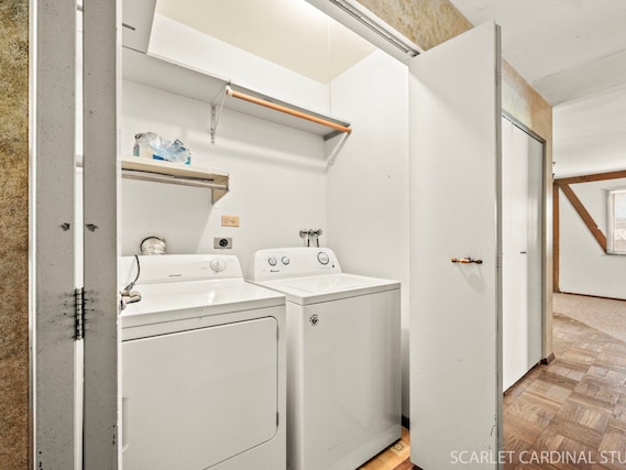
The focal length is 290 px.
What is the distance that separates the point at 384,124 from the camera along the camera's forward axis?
2.09 m

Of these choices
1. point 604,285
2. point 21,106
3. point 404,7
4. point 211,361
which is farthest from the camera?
point 604,285

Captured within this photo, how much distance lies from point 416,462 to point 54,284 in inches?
71.1

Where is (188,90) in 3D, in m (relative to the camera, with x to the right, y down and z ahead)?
(-0.76, -0.88, 1.84)

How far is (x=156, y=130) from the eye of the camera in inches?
71.8

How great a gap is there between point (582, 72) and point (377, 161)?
1.75 m

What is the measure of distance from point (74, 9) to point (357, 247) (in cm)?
196

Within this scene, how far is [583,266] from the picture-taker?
571cm

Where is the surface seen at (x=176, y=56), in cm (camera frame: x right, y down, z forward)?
(-85, -112, 188)

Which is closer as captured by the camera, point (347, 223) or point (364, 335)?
point (364, 335)

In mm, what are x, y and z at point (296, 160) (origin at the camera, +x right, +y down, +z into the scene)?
(-129, -612, 2412)

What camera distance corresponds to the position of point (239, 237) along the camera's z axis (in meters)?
2.09

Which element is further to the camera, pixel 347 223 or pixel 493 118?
pixel 347 223

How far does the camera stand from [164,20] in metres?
1.83

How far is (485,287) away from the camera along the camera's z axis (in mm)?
1276

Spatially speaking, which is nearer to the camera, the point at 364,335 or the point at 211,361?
the point at 211,361

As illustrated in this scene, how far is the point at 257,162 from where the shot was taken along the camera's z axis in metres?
2.20

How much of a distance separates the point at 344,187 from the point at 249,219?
819mm

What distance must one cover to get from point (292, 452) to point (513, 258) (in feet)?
6.90

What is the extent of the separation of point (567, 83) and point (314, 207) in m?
2.34

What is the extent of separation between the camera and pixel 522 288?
240 cm

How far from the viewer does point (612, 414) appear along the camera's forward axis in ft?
6.22

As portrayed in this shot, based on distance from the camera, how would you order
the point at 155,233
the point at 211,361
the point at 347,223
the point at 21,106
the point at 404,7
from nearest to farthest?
the point at 21,106
the point at 211,361
the point at 404,7
the point at 155,233
the point at 347,223
